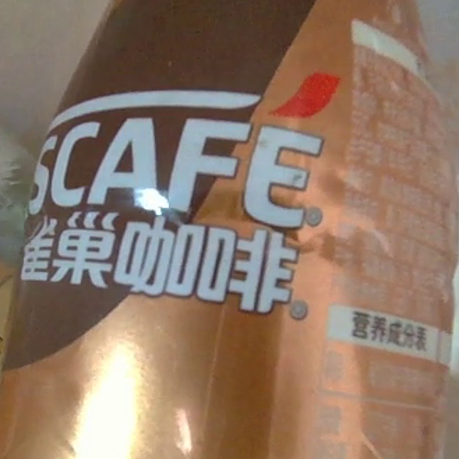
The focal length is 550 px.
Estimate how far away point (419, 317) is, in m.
0.062
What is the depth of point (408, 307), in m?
0.061
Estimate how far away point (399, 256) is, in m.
0.061
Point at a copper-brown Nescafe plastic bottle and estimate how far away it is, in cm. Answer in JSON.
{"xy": [222, 289], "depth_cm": 5.6}
